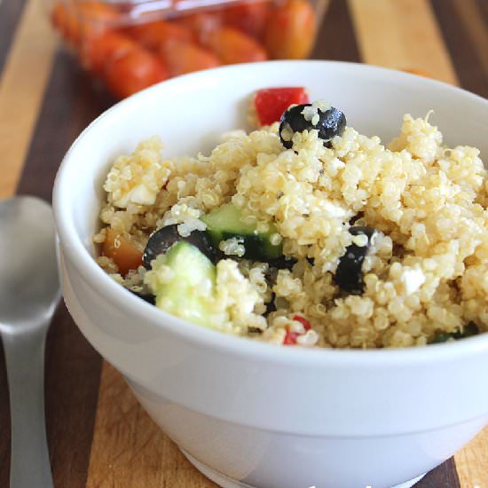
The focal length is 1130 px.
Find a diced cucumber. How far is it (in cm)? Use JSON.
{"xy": [188, 284], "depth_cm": 25.8}
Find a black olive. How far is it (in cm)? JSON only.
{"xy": [173, 238], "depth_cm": 27.0}
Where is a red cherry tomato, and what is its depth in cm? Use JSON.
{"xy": [160, 34], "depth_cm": 45.2}
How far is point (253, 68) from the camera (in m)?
0.326
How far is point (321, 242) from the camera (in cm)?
26.9
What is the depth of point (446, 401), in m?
0.248
